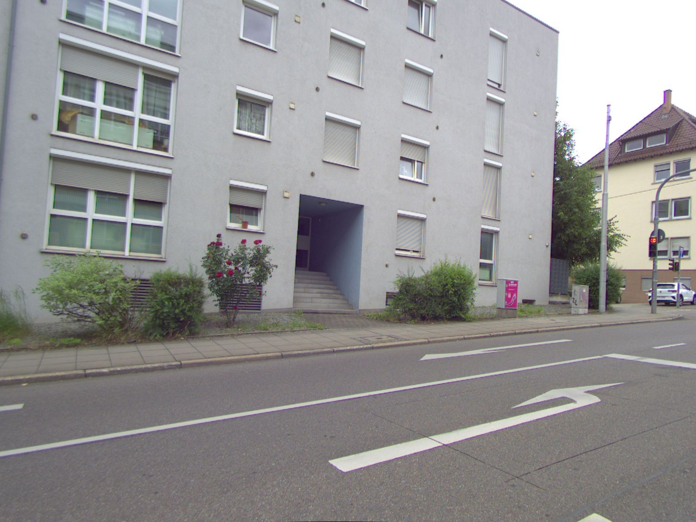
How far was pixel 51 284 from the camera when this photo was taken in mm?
8077

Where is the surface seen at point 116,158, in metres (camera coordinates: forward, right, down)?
(10.94, -5.97, -2.54)

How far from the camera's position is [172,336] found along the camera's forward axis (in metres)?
9.10

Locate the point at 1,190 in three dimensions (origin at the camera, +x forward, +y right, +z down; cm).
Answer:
(968, -799, -155)

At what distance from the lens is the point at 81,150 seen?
10527 millimetres

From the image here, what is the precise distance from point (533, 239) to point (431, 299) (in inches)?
373

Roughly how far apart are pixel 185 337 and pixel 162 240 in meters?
3.64

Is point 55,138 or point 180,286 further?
point 55,138

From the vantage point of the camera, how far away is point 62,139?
10.3 m

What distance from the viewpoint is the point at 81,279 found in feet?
27.8

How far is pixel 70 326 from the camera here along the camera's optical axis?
31.4 feet

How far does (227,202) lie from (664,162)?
118 feet

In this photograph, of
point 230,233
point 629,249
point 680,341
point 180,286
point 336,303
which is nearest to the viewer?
point 180,286

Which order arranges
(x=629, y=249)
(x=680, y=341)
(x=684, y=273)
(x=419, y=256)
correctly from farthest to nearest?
(x=629, y=249)
(x=684, y=273)
(x=419, y=256)
(x=680, y=341)

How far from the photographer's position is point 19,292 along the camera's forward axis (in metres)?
9.33

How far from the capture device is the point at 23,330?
8814mm

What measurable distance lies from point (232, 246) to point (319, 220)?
7.45m

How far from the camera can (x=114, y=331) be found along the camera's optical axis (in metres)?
8.80

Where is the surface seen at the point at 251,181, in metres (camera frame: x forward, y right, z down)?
(12.87, -2.93, -2.29)

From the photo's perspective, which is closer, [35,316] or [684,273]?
[35,316]

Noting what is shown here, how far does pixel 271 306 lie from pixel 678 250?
2751cm

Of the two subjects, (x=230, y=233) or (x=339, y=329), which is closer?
(x=339, y=329)

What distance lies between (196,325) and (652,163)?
3863 cm
